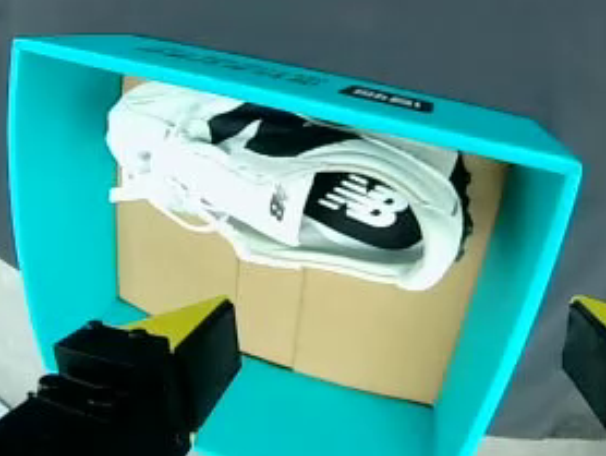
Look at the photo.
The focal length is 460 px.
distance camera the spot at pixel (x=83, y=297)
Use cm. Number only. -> 43.6
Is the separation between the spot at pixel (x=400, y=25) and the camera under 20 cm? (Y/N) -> N
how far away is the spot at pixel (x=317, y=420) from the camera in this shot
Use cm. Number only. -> 40.1
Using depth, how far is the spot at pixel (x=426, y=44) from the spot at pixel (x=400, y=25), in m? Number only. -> 0.025
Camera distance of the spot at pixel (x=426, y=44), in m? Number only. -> 0.314
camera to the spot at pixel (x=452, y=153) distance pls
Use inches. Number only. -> 12.1
